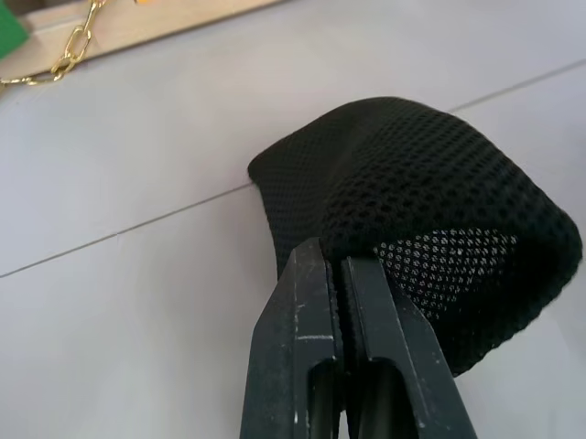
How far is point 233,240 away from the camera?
0.642 feet

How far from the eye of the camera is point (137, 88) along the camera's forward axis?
256 millimetres

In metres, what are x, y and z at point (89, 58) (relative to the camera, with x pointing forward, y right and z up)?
(0.255, -0.145, 0.115)

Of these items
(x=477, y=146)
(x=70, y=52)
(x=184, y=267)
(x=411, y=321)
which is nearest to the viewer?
(x=411, y=321)

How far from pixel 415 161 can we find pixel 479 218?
0.020 metres

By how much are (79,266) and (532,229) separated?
0.199 meters

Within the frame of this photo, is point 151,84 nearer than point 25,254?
No

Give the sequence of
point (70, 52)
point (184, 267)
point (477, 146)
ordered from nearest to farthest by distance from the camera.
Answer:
point (477, 146), point (184, 267), point (70, 52)

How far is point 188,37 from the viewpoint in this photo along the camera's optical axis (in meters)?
0.280

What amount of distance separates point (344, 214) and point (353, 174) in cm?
1.6

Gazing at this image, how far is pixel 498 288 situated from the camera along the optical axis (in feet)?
0.328

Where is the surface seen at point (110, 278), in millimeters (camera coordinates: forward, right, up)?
(185, -94, -30)

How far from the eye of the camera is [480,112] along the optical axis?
0.777ft

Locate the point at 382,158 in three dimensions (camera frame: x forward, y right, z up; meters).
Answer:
(0.090, 0.022, 0.015)

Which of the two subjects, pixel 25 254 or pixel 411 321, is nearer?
pixel 411 321

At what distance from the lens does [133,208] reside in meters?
0.206

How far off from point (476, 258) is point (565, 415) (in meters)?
0.104

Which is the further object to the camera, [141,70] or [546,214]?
[141,70]

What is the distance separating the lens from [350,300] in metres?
0.066

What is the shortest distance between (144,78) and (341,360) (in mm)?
266

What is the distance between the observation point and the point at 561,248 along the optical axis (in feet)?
0.279

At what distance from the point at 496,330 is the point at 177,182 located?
179 millimetres

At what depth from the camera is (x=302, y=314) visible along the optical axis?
6.3cm
